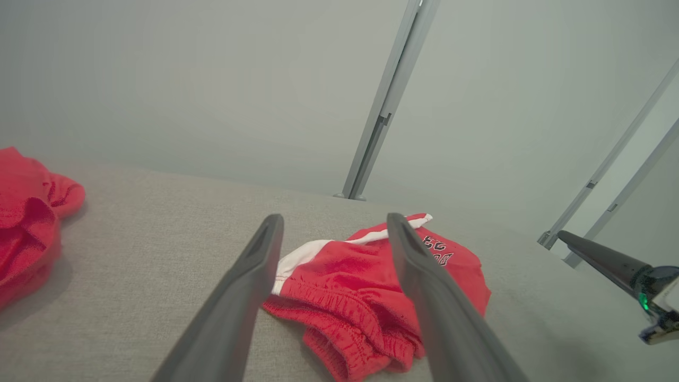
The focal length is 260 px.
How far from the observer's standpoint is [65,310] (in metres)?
0.162

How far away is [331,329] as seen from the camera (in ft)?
0.570

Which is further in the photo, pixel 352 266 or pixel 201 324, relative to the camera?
pixel 352 266

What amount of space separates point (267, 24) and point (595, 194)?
128.3 centimetres

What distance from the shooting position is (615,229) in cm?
89.0

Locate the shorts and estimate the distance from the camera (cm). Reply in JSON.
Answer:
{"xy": [339, 270], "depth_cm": 23.0}

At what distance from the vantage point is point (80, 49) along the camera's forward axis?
1.483 ft

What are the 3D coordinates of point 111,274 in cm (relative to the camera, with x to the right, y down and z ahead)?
(-17.5, 6.9, 19.5)

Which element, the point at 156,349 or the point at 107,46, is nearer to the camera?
the point at 156,349

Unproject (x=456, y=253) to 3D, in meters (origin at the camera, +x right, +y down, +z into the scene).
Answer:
(0.142, 0.084, 0.315)

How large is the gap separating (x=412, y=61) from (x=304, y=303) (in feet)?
2.066

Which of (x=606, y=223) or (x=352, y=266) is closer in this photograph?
(x=352, y=266)

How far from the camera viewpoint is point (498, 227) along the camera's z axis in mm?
594

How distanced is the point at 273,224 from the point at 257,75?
0.550m

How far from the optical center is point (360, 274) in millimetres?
231

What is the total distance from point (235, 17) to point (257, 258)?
0.576 m

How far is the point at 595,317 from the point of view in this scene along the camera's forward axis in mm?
356

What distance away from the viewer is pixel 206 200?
32.4 centimetres
